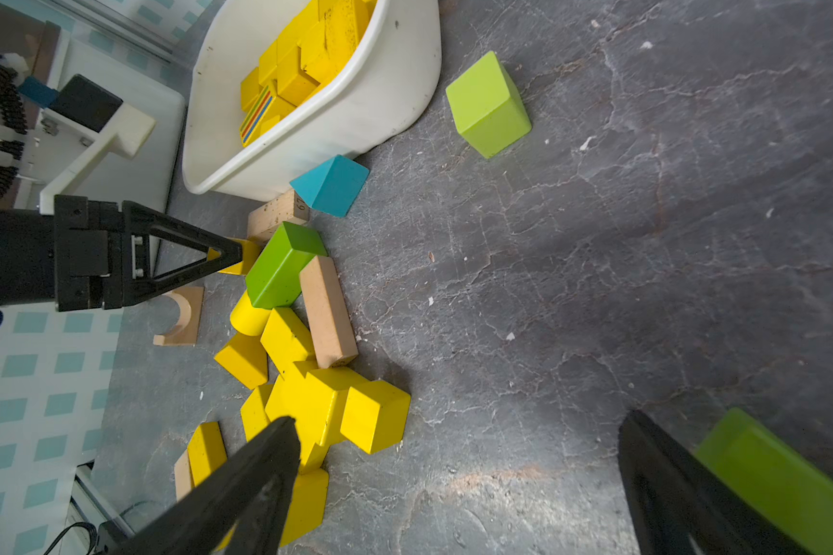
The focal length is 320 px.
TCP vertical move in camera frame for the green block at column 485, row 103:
up
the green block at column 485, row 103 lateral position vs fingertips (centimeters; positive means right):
1.4
